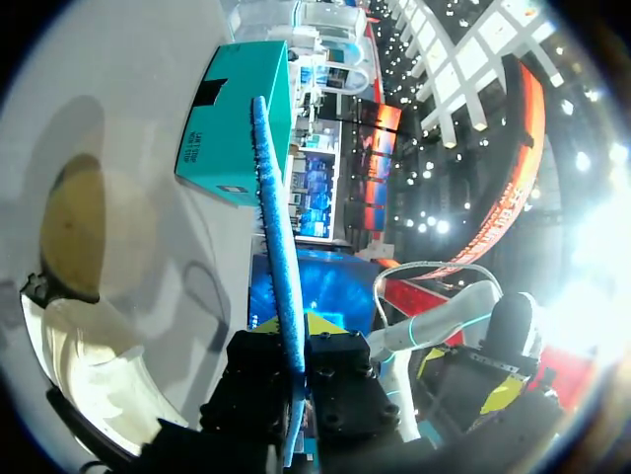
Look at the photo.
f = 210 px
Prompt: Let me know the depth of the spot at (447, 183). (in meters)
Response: Somewhere near 4.420 meters.

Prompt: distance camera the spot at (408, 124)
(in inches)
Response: It's about 218.8 inches away.

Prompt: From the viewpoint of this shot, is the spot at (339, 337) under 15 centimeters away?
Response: yes

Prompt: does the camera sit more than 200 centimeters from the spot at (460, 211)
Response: yes

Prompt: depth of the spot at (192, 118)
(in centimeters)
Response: Roughly 26.5 centimeters from the viewpoint.

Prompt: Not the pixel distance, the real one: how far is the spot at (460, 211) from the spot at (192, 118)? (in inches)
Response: It comes to 208.2 inches.

